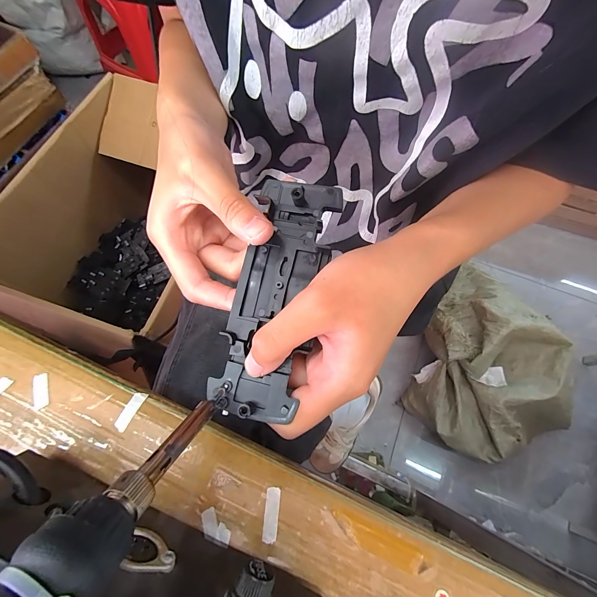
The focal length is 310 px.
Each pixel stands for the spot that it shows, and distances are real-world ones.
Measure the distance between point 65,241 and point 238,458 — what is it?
0.952m

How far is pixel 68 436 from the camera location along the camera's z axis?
0.475ft

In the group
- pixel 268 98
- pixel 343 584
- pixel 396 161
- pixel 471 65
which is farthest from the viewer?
pixel 396 161

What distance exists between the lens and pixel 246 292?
0.168m

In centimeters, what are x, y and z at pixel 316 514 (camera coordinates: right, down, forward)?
(0.8, 9.5, 13.6)

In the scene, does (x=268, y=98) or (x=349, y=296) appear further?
(x=268, y=98)

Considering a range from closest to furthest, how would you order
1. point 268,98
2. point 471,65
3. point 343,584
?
point 343,584 < point 471,65 < point 268,98

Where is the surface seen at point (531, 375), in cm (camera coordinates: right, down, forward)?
(58.2, 19.2, 76.9)

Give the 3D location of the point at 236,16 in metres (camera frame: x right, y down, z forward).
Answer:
(-0.042, -0.187, 0.204)

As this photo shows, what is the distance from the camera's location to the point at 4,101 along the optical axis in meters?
0.651

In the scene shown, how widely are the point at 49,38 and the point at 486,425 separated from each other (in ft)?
6.678

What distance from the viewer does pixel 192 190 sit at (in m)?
0.162

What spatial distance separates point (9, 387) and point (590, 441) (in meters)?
1.311

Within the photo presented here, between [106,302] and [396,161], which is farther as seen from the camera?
[106,302]

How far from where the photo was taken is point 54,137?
72.5 cm

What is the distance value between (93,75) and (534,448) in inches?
85.59

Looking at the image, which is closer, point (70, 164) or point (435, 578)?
point (435, 578)

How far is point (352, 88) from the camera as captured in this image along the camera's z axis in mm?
207

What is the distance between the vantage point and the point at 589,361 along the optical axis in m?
0.946

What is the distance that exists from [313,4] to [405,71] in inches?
2.53

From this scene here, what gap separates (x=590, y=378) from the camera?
38.90 inches

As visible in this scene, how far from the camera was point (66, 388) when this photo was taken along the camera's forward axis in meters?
0.152

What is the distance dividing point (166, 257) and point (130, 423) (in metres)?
0.087
